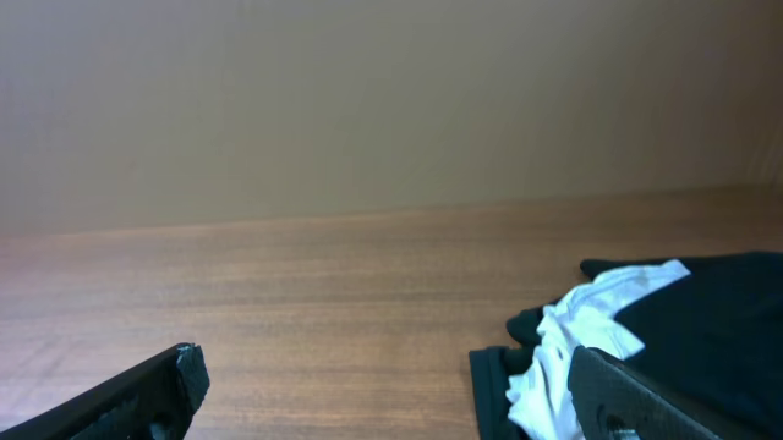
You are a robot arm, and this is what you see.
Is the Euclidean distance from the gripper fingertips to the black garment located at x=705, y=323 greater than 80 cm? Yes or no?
no
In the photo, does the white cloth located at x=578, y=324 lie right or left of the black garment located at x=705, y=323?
left
